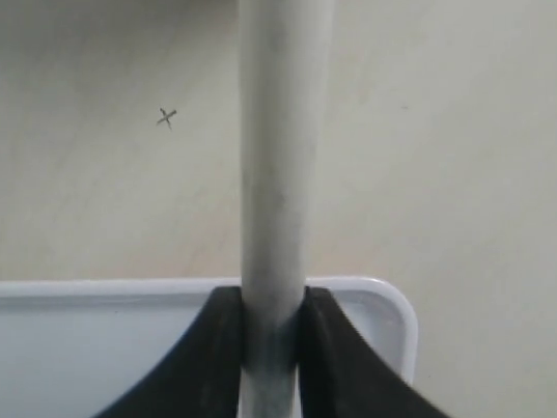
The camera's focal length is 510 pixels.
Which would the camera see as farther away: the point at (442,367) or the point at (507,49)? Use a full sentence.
Between the point at (442,367) and the point at (507,49), the more distant from the lens is the point at (442,367).
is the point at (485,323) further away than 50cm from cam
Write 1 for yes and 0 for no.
0
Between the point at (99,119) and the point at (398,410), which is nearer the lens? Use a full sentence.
Of the point at (398,410) and the point at (99,119), the lower depth value goes to the point at (398,410).
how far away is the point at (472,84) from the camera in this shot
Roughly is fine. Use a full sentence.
The point at (472,84) has a depth from the camera of 23cm.
